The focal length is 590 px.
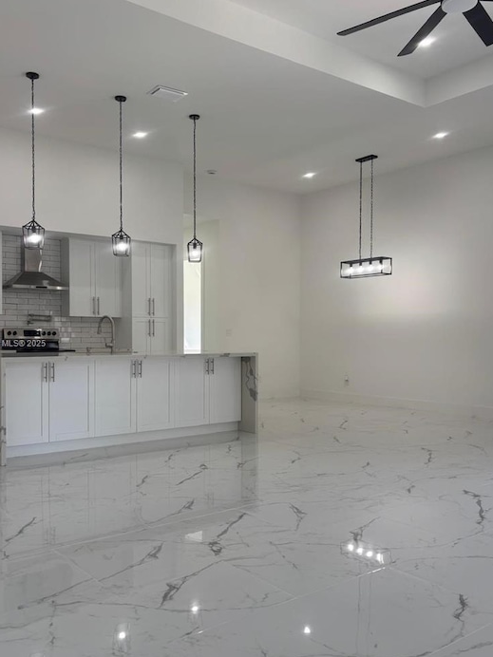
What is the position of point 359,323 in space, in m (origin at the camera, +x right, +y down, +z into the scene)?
(1.74, -0.08, 9.20)

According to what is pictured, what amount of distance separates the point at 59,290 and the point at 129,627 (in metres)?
5.88

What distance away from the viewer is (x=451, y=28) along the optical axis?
5.17m

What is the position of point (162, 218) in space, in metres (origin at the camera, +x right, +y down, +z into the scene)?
(-1.11, -1.45, 7.87)

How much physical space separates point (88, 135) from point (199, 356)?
9.98 ft

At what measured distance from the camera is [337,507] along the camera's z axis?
362 cm

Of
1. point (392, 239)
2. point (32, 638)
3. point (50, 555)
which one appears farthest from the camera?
point (392, 239)

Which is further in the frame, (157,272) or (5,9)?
(157,272)

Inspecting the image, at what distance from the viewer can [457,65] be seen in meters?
5.95

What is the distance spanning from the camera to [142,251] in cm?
781

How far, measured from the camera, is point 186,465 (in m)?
4.79

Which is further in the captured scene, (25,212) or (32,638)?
(25,212)

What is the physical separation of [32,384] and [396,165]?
589 centimetres

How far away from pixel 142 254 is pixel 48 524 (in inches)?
198

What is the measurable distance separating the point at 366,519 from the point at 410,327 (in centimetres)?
542

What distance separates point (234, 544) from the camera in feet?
9.72

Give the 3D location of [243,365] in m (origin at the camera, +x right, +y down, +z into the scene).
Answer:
(-0.03, 0.39, 6.37)

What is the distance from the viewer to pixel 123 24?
14.8 feet

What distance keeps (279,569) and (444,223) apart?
641cm

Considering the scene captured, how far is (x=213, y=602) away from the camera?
91.0 inches

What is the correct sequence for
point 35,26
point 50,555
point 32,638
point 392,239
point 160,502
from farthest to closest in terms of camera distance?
1. point 392,239
2. point 35,26
3. point 160,502
4. point 50,555
5. point 32,638

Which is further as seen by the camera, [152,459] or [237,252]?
[237,252]

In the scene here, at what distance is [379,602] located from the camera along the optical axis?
7.65 ft
